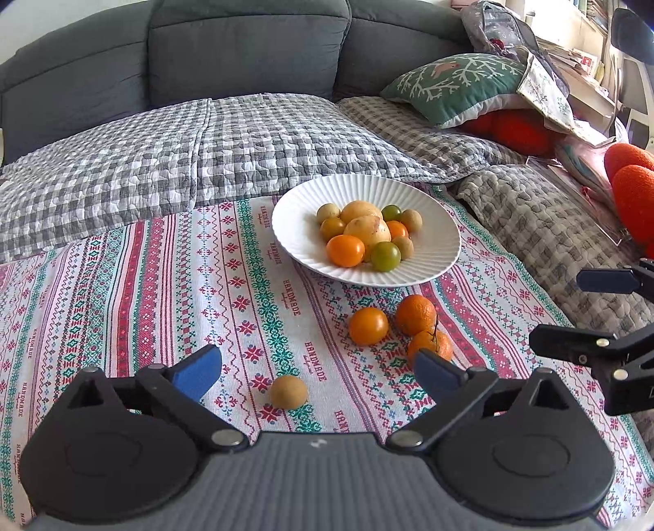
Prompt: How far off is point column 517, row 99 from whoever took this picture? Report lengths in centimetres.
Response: I'd estimate 44.7 centimetres.

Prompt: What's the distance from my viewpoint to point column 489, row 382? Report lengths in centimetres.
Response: 8.1 centimetres.

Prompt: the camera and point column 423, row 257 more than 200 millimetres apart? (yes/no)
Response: yes

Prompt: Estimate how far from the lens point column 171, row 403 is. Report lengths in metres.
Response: I'd estimate 0.070 metres.

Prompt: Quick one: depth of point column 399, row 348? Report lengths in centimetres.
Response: Somewhere near 26.3 centimetres.

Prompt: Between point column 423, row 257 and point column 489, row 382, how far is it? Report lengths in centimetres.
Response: Around 24.5 centimetres, point to point.

